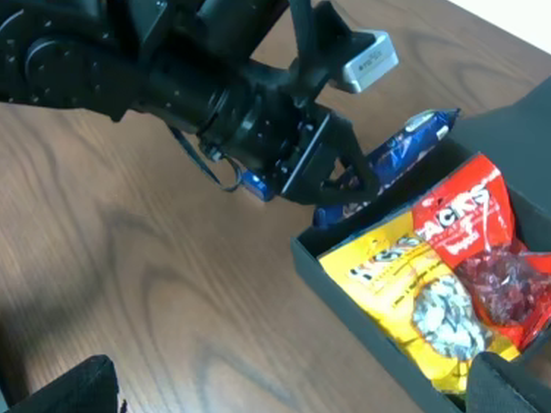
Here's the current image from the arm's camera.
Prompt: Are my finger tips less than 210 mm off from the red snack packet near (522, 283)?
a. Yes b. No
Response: b

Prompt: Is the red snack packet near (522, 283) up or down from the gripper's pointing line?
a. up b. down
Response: b

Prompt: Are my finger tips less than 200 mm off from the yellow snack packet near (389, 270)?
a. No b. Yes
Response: a

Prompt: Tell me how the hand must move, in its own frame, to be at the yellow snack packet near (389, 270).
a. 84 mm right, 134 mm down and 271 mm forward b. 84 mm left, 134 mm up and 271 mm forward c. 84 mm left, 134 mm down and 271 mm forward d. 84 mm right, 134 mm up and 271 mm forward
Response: a

